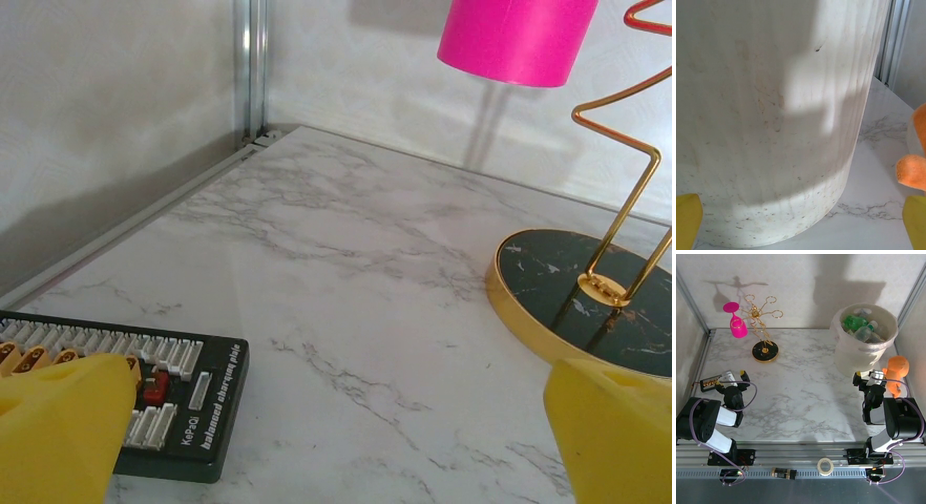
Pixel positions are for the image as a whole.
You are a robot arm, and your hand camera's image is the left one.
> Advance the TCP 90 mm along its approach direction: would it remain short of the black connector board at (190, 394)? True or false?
False
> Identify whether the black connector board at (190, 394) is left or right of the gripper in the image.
left
